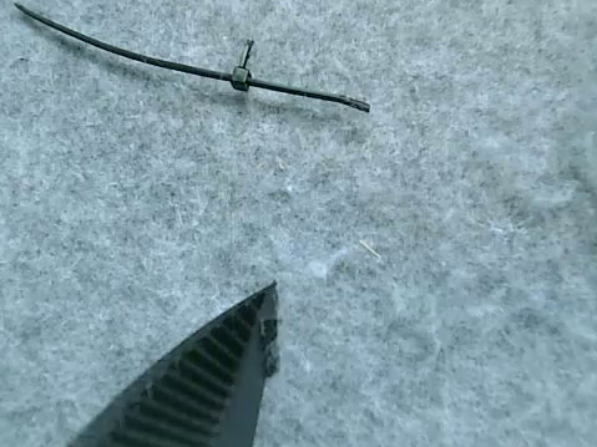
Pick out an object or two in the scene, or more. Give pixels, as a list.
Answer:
- black cable tie (241,79)

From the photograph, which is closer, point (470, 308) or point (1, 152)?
point (470, 308)

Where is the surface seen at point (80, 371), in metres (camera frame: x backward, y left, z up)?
(-0.150, 0.057, -0.039)

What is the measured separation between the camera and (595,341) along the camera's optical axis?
125 millimetres

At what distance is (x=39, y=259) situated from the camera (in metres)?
0.16

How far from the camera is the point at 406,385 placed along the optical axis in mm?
132

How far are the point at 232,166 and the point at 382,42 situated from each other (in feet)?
0.17

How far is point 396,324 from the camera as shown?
134 mm

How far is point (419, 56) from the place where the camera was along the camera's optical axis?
0.14 meters

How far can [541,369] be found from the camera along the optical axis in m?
0.13

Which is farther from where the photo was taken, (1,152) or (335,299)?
(1,152)

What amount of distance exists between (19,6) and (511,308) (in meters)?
0.16

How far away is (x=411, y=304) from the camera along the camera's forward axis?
134 millimetres

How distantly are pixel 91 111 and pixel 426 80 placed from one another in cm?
9.3

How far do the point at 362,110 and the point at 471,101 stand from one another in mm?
27

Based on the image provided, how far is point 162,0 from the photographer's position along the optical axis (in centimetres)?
16.1

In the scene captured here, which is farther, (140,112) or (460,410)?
(140,112)

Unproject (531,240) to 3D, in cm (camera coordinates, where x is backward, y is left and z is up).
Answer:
(-13.0, -5.4, -0.4)
